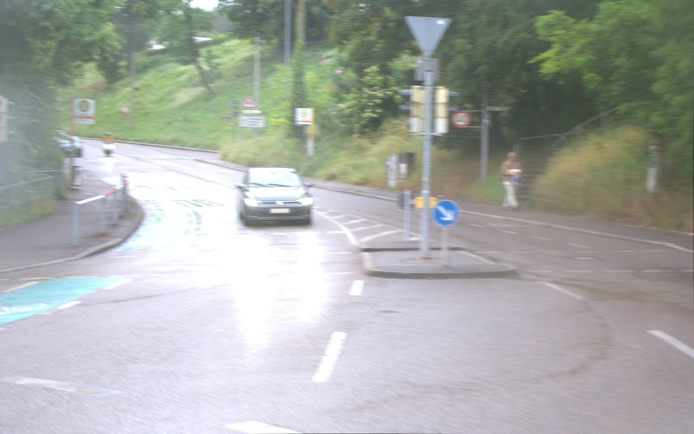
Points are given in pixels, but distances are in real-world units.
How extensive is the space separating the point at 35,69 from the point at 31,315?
18.3 meters

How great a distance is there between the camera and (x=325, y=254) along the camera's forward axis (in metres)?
23.1

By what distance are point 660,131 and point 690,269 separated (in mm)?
12528

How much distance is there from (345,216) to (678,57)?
9314 mm

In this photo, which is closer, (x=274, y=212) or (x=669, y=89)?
(x=669, y=89)

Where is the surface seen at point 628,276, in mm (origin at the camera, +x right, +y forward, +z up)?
(4438, 19345, -989)

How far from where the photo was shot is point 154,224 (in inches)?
1201

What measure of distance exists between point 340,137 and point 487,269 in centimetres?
4663

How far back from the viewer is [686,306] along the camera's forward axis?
15067 millimetres

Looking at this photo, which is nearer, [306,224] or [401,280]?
[401,280]

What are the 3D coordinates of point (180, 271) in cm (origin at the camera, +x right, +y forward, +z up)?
(-269, 2028, -95)

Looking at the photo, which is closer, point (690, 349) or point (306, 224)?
point (690, 349)

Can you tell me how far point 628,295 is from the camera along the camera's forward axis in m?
16.0

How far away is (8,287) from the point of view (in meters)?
18.3

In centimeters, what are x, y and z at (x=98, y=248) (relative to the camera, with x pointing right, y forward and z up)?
(-489, 2457, -71)

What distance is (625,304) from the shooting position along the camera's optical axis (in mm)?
14909

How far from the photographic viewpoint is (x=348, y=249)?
2433 cm

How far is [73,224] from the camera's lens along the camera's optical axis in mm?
28887

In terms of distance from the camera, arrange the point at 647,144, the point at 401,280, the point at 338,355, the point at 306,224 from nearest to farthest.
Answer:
the point at 338,355
the point at 401,280
the point at 306,224
the point at 647,144

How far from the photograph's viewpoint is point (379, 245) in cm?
2434

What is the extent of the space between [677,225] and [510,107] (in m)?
16.3

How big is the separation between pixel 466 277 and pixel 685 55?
1127 centimetres

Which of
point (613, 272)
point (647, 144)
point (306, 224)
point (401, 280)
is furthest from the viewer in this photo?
point (647, 144)
